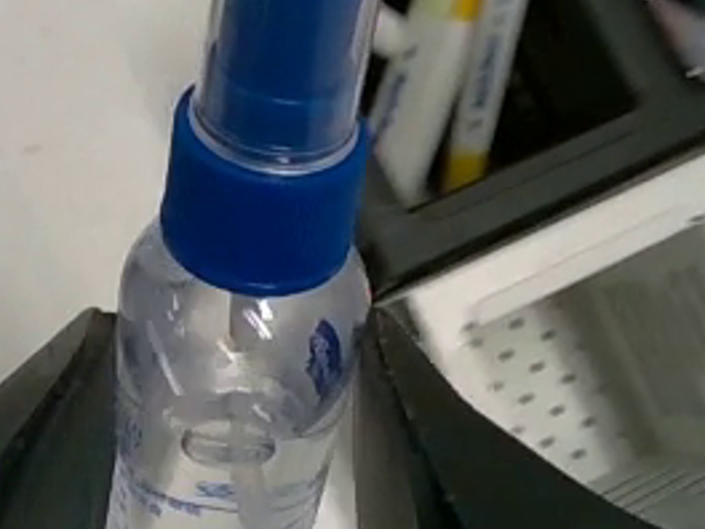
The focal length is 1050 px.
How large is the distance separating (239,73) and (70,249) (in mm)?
304

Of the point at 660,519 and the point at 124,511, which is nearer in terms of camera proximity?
the point at 124,511

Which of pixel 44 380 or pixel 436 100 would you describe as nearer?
pixel 44 380

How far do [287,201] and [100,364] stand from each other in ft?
0.10

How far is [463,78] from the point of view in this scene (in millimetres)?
344

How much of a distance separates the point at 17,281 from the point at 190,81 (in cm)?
10.4

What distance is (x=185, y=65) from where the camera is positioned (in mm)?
414

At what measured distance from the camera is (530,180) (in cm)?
29.0

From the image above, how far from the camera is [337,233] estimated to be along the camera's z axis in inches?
4.96

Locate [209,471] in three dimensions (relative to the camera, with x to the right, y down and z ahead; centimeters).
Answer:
(-1.9, 2.7, 13.5)

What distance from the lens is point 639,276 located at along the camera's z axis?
0.35 m

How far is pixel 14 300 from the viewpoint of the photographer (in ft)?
1.29

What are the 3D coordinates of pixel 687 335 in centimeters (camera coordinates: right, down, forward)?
(10.4, 2.2, 33.5)

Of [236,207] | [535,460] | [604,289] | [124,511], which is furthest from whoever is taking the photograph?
[604,289]

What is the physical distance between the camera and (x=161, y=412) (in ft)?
0.44

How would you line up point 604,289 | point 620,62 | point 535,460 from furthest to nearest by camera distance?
point 604,289 > point 620,62 > point 535,460

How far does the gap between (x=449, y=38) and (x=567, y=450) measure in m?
0.16

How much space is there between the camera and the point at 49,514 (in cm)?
9.8

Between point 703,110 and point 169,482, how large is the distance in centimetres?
21.6

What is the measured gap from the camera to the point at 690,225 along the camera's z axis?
29.6 centimetres

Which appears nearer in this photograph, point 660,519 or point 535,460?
point 535,460

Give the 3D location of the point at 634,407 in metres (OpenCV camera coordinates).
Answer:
(0.103, 0.052, 0.395)

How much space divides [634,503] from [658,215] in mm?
102
